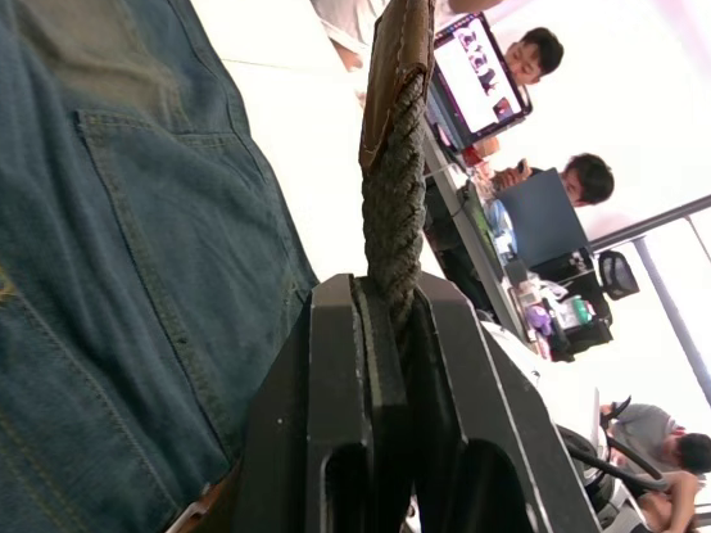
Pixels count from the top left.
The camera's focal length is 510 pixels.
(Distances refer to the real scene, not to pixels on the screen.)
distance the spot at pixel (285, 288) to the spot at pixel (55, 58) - 8 inches
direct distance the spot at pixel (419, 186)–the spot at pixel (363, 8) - 36 inches
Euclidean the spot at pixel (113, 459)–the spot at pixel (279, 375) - 7 inches
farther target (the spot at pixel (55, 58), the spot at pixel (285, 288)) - The spot at pixel (285, 288)
